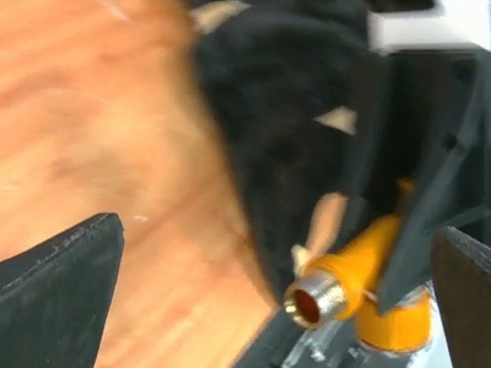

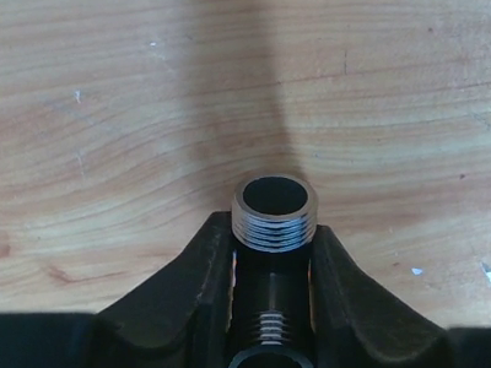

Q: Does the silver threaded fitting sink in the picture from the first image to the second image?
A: no
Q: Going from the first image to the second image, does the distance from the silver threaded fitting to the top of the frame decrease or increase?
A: decrease
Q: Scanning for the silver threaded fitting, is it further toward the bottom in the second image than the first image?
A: no
